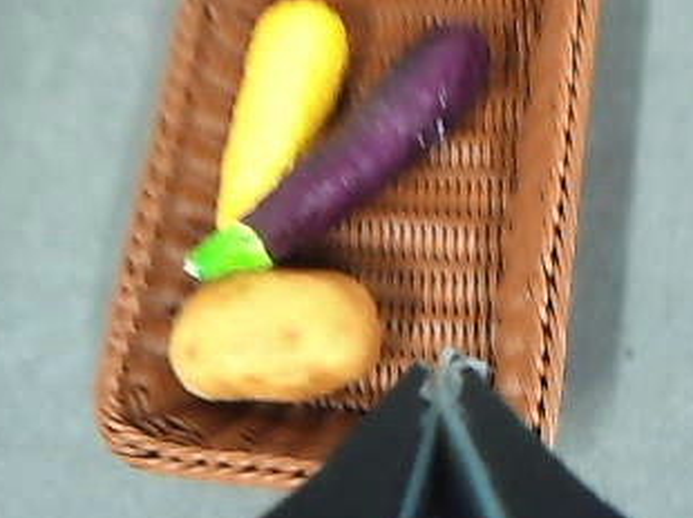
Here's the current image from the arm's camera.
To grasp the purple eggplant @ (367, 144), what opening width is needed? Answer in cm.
3.3 cm.
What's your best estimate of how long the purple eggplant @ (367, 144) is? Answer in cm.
15.1 cm.
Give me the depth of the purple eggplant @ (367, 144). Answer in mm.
430 mm.
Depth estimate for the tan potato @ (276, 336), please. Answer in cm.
40.9 cm.
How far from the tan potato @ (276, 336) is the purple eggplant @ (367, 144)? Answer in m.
0.089 m.
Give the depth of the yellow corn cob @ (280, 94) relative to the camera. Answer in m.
0.453 m.
